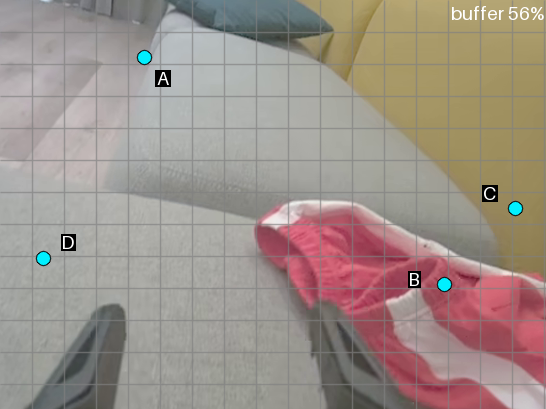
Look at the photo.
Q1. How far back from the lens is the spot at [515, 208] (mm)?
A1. It's 758 mm away.

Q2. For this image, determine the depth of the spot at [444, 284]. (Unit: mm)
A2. The depth is 254 mm.

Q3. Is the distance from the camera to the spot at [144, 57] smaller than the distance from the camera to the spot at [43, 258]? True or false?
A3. false

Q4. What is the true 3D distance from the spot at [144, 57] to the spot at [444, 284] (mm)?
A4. They're about 2604 mm apart.

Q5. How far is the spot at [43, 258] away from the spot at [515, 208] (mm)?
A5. My estimate is 697 mm.

